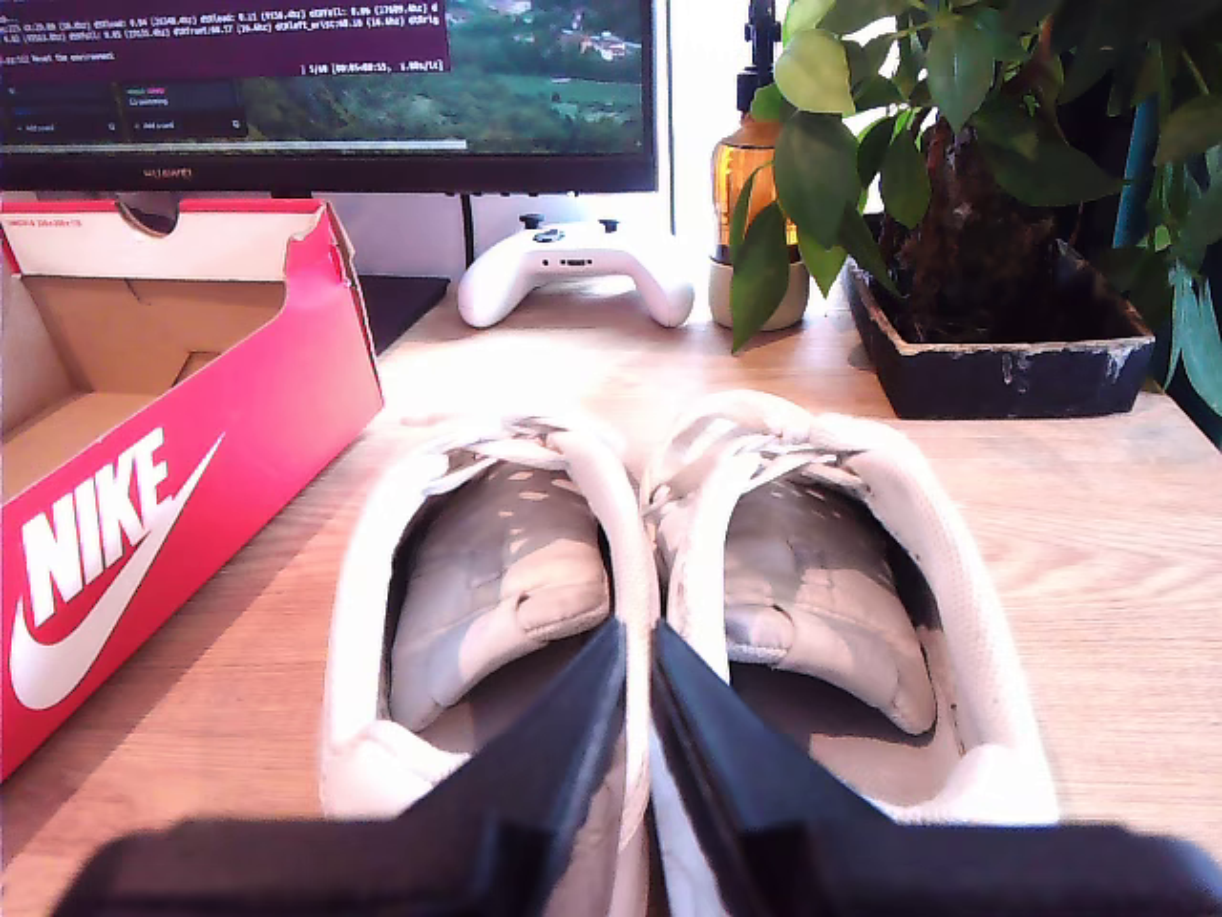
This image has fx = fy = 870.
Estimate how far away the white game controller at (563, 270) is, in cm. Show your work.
Real span ~ 14.1 cm
Endpoints: (466, 271), (682, 269)
Span in pixels = sqrt((682 - 466)**2 + (271 - 269)**2) = 216 px
Depth = focal length * real span / span in pixels = 870 * 14.1 / 216 = 56.8 cm
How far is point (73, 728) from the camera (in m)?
0.297
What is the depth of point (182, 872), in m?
0.053
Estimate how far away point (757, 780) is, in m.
0.085
